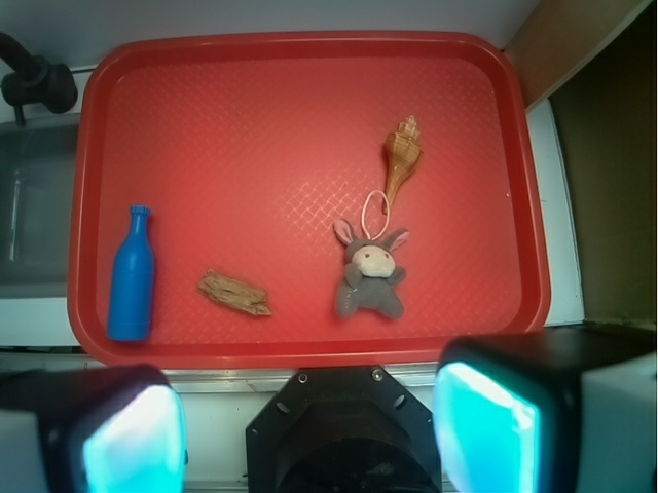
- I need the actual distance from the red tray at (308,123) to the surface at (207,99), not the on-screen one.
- Just about 10.2 centimeters.
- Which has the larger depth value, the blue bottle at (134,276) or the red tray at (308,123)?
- The red tray, I'd say.
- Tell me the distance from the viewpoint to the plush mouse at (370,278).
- It's 28.2 centimeters away.
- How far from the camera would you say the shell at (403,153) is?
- Estimated at 30.4 centimeters.
